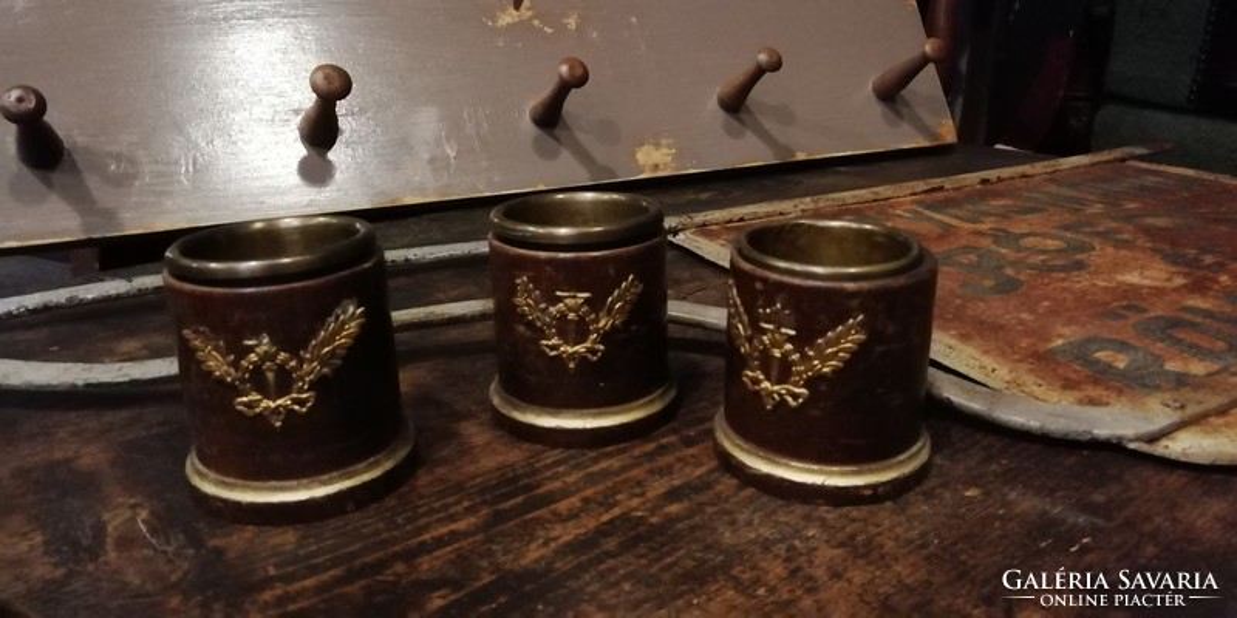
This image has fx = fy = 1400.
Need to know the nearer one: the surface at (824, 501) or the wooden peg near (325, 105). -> the surface at (824, 501)
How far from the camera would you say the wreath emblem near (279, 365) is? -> roughly 39.0 cm
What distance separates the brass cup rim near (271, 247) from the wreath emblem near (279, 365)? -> roughly 5.4 cm
